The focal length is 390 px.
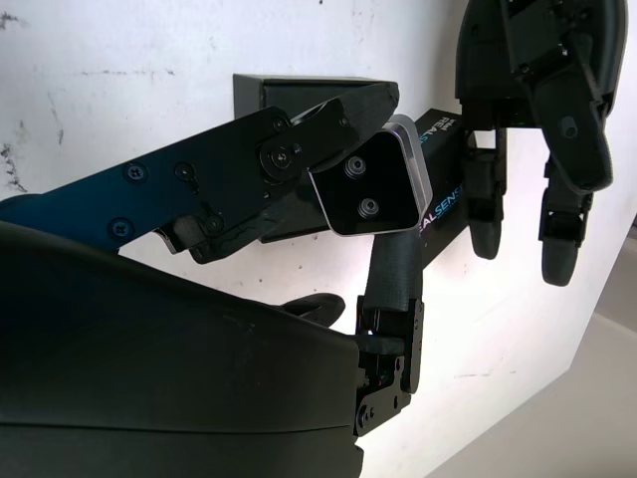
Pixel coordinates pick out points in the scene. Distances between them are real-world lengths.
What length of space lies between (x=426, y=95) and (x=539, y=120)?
11.9 cm

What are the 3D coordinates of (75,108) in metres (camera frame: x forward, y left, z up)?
(0.181, 0.118, 0.062)

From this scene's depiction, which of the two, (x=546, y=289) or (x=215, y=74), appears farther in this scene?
(x=546, y=289)

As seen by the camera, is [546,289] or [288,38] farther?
[546,289]

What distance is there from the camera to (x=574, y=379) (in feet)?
2.654

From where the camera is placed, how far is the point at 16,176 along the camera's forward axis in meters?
0.180

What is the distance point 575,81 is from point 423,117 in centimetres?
12.9

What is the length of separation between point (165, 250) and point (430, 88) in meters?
0.218

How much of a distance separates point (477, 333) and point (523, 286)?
0.300 feet

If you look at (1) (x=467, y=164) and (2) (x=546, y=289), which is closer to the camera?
(1) (x=467, y=164)

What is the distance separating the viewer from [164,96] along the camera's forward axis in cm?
19.9

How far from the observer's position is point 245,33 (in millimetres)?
207

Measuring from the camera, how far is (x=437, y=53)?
0.917 feet

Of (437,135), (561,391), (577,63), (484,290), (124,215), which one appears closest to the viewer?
(124,215)

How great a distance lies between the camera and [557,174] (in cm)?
23.0

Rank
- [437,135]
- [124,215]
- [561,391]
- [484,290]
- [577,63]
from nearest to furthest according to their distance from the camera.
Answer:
[124,215]
[577,63]
[437,135]
[484,290]
[561,391]

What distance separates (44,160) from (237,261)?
0.121 metres

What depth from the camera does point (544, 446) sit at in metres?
0.698

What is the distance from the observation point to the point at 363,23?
0.240m

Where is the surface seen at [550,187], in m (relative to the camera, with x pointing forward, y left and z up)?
(0.237, -0.137, 0.032)

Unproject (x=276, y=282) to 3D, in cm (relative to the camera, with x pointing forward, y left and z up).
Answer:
(29.1, 3.8, -3.1)

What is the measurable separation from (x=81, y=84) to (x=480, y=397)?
64.6 centimetres

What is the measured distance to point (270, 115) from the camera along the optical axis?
0.088 metres
